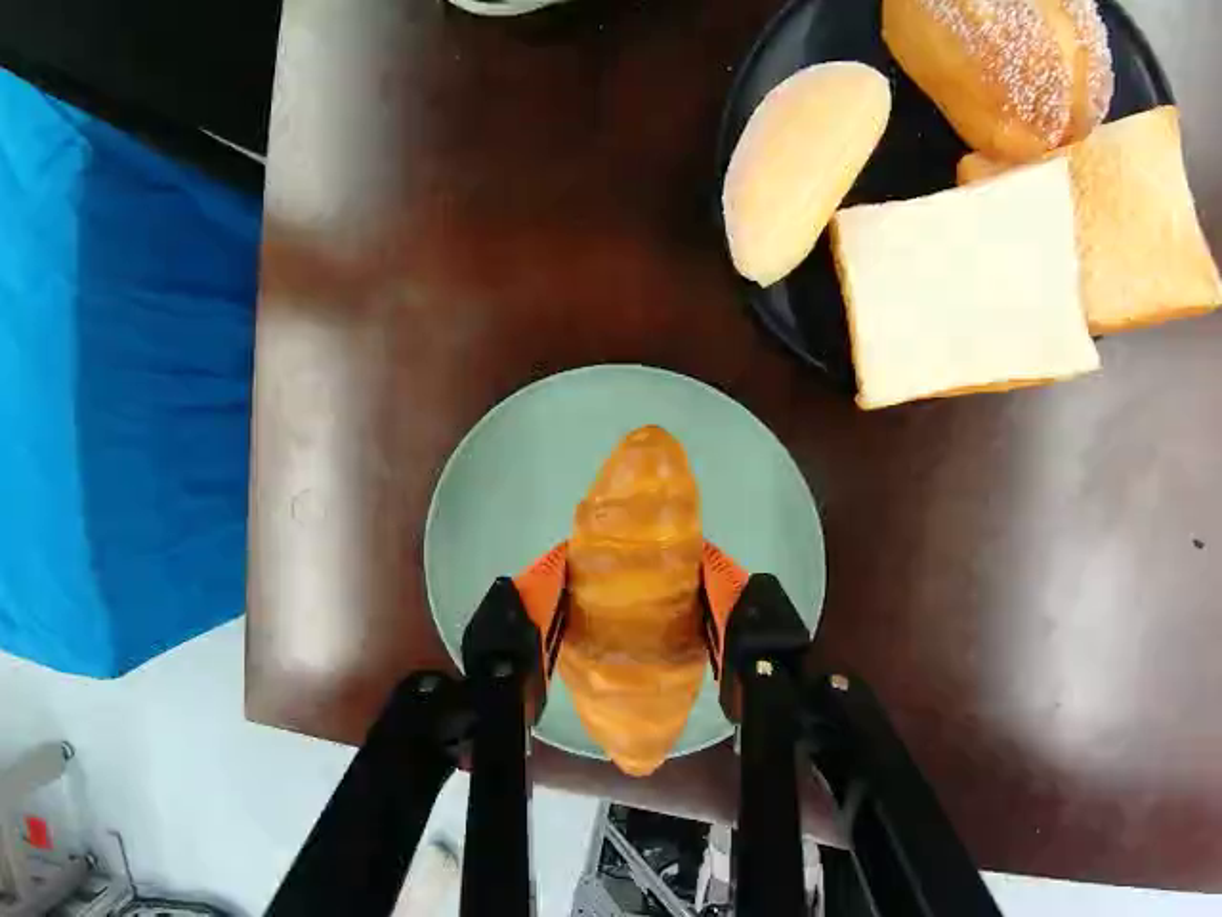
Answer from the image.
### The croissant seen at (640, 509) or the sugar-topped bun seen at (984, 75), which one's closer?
The croissant.

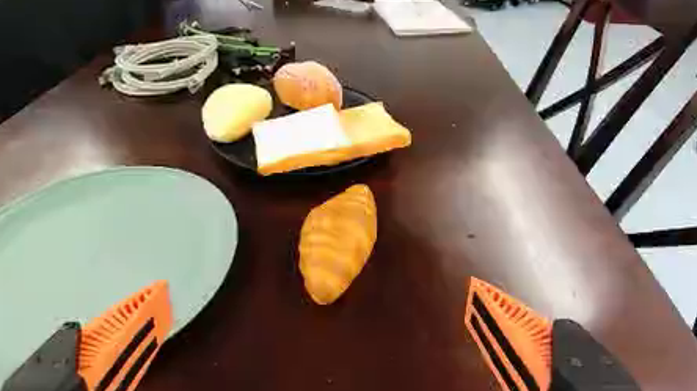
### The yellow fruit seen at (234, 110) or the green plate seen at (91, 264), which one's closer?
The green plate.

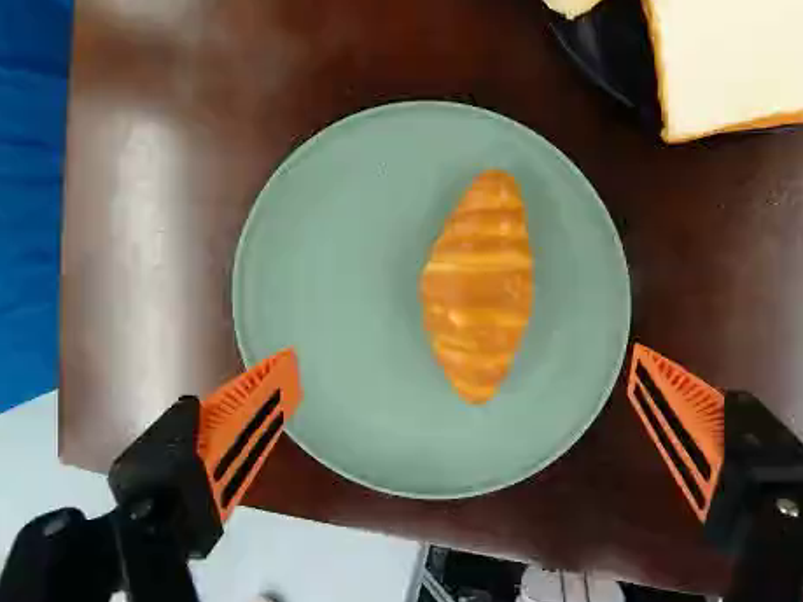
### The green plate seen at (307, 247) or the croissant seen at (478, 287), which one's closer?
The croissant.

